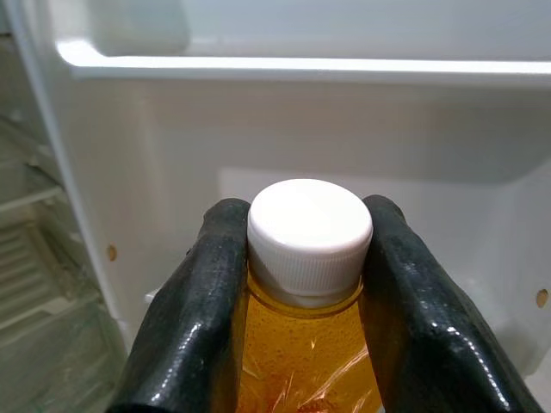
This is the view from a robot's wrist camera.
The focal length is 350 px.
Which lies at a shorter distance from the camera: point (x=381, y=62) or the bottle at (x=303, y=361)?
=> the bottle at (x=303, y=361)
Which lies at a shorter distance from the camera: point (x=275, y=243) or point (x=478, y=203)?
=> point (x=275, y=243)
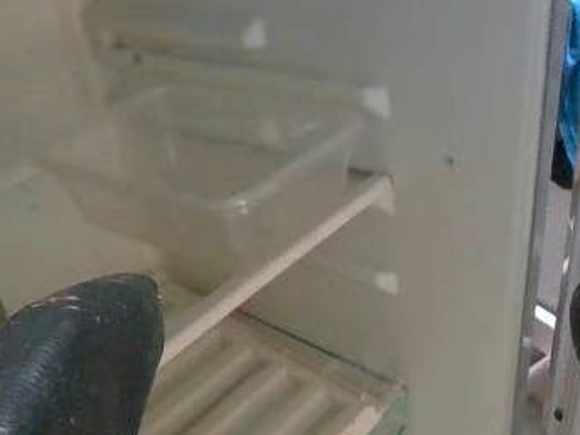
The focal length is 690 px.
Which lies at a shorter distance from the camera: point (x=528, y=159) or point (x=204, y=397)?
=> point (x=528, y=159)
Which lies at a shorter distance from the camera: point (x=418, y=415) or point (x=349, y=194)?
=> point (x=349, y=194)
